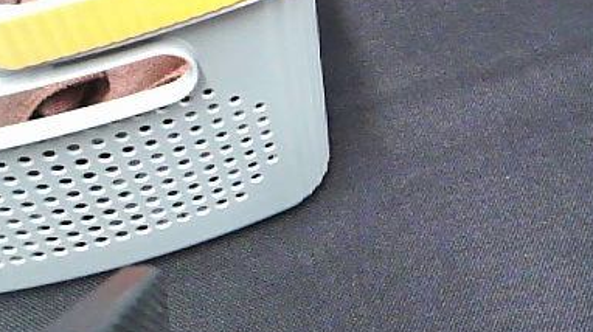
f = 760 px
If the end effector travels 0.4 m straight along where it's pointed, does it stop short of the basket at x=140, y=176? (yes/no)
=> no
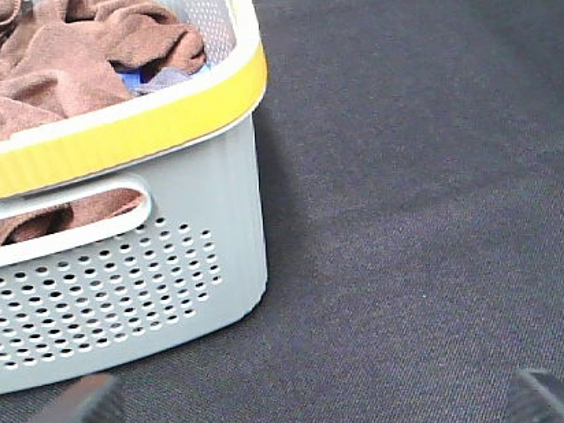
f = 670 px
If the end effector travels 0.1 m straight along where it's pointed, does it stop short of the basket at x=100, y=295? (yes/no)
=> yes
